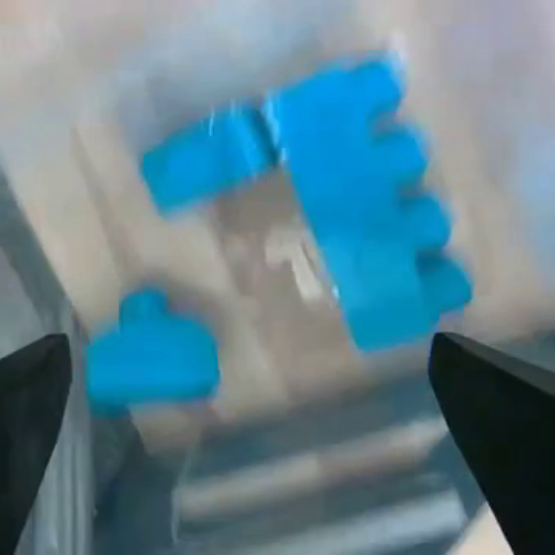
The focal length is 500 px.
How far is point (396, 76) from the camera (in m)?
0.204
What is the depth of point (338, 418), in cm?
27.8
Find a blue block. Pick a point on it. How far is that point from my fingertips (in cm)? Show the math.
Where the fingertips would meet: at (264, 359), depth: about 10.9 cm
Blue block: at (211, 156), depth: about 21.6 cm
Forward = object depth - fingertip depth = 21.6 - 10.9 = 10.7 cm
Right of the fingertips: about -1.2 cm
Down from the fingertips: about -6.9 cm
Distance = sqrt(forward^2 + right^2 + down^2) = sqrt(10.7^2 + (-1.2)^2 + (-6.9)^2) = 12.8 cm
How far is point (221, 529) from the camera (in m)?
0.294
